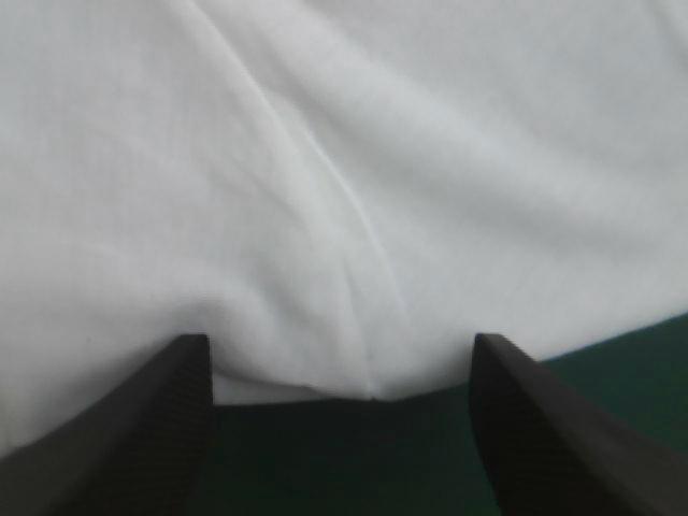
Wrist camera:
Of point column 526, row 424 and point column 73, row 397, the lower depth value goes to point column 526, row 424.
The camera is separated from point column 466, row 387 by 13.8cm.
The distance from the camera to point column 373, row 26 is 12.5cm.
